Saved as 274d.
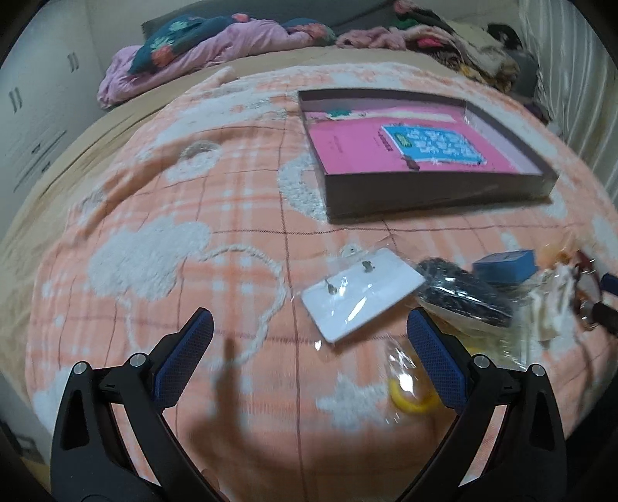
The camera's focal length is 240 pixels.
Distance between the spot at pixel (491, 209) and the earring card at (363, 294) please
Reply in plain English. Somewhere around 0.161 meters.
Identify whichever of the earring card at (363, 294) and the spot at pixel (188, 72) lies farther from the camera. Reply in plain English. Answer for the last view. I'd go with the spot at pixel (188, 72).
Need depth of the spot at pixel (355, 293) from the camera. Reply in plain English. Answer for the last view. Depth: 0.128 meters.
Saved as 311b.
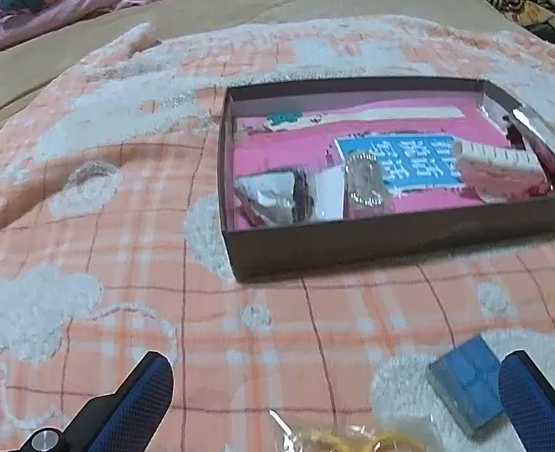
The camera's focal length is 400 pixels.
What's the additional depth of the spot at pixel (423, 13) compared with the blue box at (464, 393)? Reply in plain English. I'd say 0.680 meters.
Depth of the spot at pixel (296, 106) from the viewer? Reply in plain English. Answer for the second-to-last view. The spot at pixel (296, 106) sits about 0.317 meters away.
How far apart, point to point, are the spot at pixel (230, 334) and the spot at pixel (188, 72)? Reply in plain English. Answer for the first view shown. About 1.453 meters, straight-line.
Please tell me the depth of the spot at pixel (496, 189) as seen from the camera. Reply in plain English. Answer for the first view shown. Its depth is about 0.164 meters.
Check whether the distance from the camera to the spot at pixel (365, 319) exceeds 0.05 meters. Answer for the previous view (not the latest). yes
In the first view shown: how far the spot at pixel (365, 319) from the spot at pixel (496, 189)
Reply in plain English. Straight line: 0.176 meters.
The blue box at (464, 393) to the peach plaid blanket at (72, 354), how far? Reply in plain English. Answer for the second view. I'd say 0.217 meters.
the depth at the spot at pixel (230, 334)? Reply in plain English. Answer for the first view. Roughly 0.128 meters.
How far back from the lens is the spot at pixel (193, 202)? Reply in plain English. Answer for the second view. It's 0.312 meters away.
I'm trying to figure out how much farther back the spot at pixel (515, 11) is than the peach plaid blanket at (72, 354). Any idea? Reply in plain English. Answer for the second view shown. I'd say 1.066 meters.
